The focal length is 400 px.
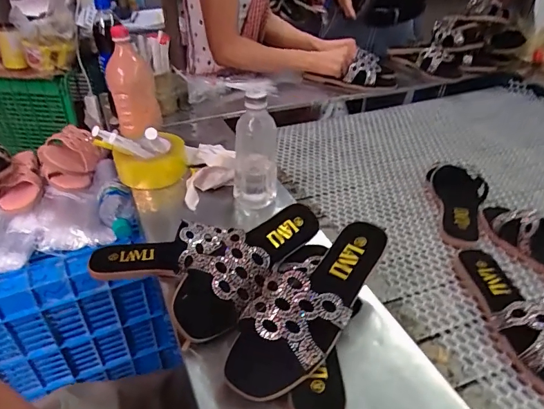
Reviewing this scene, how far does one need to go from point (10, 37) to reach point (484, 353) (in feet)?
5.252

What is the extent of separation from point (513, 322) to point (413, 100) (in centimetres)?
81.4

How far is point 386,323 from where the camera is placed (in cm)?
47.7

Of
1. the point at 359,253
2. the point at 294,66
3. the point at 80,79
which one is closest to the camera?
the point at 359,253

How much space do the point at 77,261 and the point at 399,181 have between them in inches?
24.08

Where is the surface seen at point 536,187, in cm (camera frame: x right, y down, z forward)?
(47.9, -2.6, 77.4)

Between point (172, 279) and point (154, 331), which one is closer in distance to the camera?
point (172, 279)

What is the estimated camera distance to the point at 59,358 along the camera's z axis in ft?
2.370

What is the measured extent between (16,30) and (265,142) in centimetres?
120.0

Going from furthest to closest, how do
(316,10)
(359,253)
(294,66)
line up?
(316,10), (294,66), (359,253)

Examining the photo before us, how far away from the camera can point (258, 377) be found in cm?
42.7

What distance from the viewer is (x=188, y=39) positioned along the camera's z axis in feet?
3.860

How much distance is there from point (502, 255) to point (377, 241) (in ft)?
0.879

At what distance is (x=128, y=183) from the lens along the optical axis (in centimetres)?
70.9

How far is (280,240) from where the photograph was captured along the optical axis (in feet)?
1.727

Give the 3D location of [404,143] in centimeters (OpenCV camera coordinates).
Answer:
(29.4, -13.1, 94.5)

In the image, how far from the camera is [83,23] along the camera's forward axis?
147.9 cm

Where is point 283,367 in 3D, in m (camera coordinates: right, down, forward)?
(0.013, 0.182, 0.432)

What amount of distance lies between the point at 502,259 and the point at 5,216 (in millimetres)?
871

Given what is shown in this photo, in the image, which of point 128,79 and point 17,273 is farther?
point 128,79

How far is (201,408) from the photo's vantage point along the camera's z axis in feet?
1.243

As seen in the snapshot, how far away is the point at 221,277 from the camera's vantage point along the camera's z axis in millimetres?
434

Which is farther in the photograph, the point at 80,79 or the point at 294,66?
the point at 80,79
